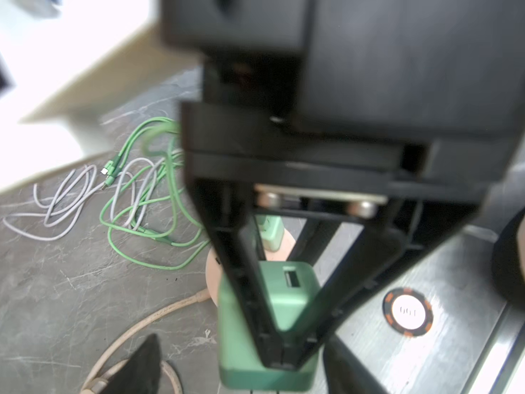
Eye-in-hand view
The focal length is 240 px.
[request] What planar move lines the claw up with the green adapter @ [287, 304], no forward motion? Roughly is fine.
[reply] Move 16 millimetres to the right and 21 millimetres up.
